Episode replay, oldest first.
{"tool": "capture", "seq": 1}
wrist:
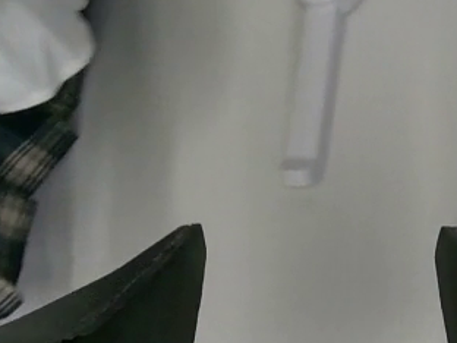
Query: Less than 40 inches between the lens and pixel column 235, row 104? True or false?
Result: true
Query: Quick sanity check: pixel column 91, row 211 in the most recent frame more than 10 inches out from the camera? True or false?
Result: true
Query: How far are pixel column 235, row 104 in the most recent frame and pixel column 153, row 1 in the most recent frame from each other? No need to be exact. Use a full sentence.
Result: As the crow flies, pixel column 235, row 104 in the most recent frame to pixel column 153, row 1 in the most recent frame is 6 inches.
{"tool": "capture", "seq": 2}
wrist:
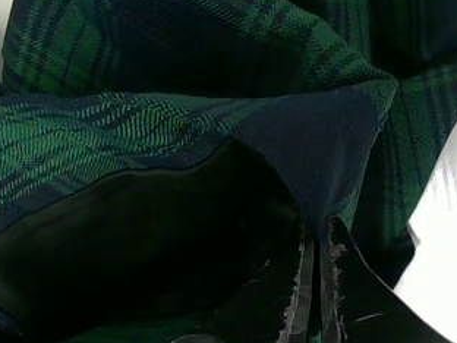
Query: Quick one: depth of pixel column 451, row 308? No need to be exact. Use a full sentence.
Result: The z-distance from the camera to pixel column 451, row 308 is 10 inches.
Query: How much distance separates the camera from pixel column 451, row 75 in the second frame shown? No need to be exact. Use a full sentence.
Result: Pixel column 451, row 75 in the second frame shown has a depth from the camera of 8 inches.
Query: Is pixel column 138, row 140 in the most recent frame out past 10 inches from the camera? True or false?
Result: false
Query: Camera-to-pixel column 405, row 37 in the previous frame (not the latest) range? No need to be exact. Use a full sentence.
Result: Pixel column 405, row 37 in the previous frame (not the latest) sits 18 inches from the camera.
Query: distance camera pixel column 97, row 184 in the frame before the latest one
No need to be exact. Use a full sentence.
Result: The distance from the camera to pixel column 97, row 184 in the frame before the latest one is 22 inches.
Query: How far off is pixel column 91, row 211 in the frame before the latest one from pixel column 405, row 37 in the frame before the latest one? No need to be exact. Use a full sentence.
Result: From pixel column 405, row 37 in the frame before the latest one to pixel column 91, row 211 in the frame before the latest one it is 13 inches.
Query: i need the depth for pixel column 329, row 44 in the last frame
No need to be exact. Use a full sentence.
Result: As far as I can tell, pixel column 329, row 44 in the last frame is 7 inches from the camera.
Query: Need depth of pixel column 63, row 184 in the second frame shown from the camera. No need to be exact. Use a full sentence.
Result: The z-distance from the camera to pixel column 63, row 184 in the second frame shown is 8 inches.
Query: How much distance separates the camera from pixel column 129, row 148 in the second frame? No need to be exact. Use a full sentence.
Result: Seen from the camera, pixel column 129, row 148 in the second frame lies at a depth of 7 inches.
